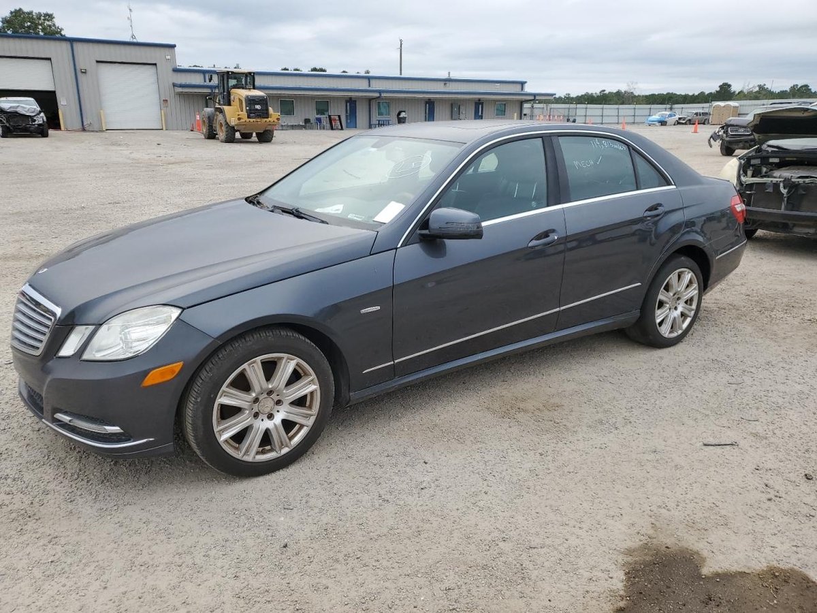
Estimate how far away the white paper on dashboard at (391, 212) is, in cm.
350.8
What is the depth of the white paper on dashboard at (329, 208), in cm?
377.5
